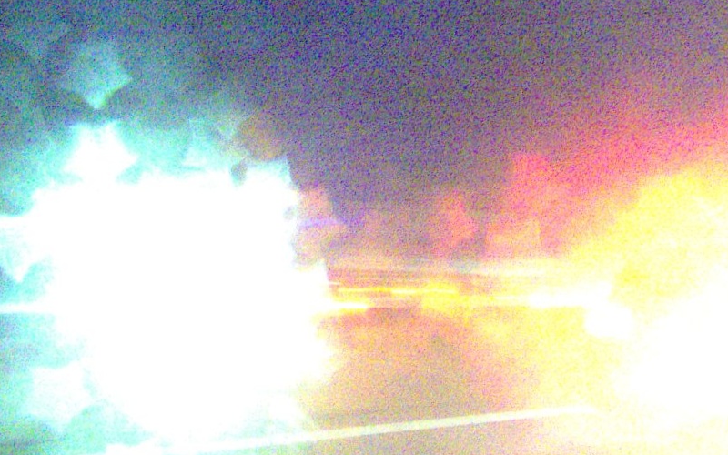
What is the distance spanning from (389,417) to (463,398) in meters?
2.43

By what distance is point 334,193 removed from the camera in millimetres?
25562

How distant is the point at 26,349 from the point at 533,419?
3927 mm

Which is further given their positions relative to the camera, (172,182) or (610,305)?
(172,182)

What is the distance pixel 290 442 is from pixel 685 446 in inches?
112

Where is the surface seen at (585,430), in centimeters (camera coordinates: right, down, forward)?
(124, 112, 540)

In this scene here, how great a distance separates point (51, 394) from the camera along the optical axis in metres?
6.95

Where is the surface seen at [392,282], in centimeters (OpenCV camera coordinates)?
(75, 155, 2663)

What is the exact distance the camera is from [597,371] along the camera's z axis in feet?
18.1

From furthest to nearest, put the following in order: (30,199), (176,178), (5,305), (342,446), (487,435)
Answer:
(30,199)
(176,178)
(5,305)
(342,446)
(487,435)

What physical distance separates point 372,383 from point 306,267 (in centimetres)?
1543

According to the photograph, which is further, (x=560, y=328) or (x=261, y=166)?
(x=261, y=166)

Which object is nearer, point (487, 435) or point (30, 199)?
point (487, 435)

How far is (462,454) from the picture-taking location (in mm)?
6905

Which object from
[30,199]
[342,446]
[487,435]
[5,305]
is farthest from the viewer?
[30,199]

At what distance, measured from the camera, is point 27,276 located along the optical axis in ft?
176

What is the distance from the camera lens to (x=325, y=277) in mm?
25055

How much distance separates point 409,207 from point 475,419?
21.8 metres

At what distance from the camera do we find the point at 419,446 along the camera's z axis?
6920 mm

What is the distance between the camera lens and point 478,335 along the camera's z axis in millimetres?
5980

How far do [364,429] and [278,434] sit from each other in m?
0.88

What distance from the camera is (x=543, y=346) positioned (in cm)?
566

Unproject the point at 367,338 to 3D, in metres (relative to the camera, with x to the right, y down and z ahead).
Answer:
(0.02, 1.08, 9.20)
